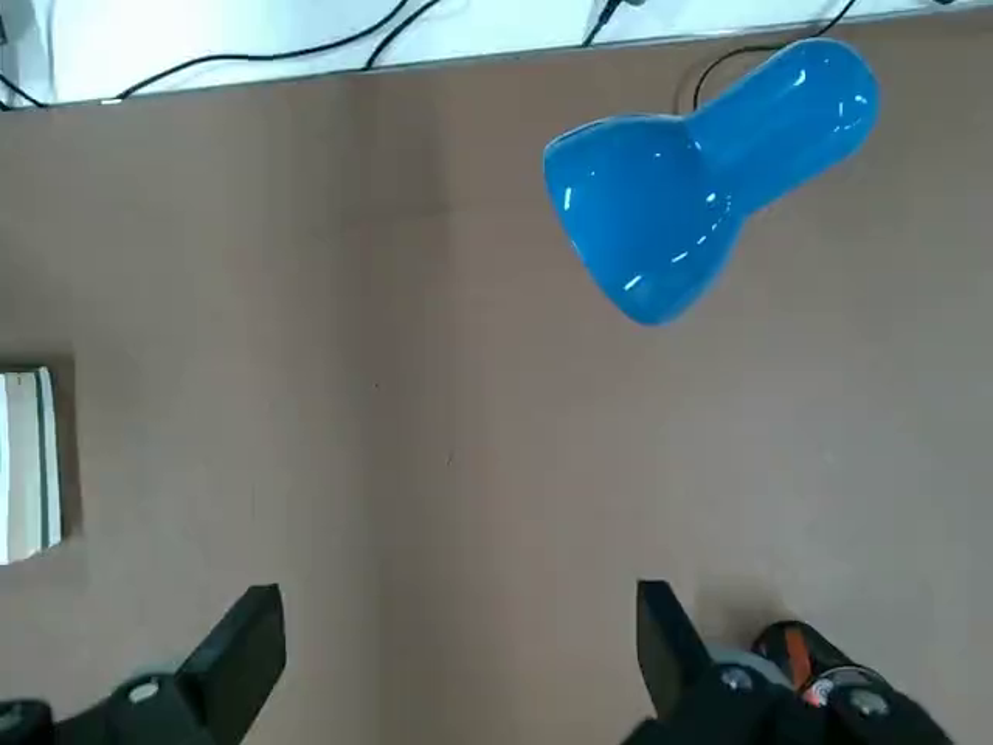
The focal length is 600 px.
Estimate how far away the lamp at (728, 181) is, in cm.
24.1
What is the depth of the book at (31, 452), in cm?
54.6
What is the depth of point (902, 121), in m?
0.57
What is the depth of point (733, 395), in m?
0.57
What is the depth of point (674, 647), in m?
0.11
